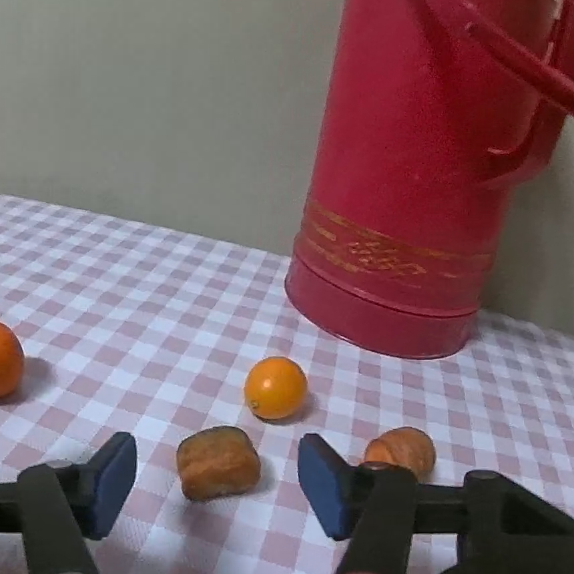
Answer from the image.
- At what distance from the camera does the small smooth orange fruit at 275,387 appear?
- I'd estimate 24.1 cm.
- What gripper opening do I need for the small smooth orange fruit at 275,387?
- 3.3 cm wide.
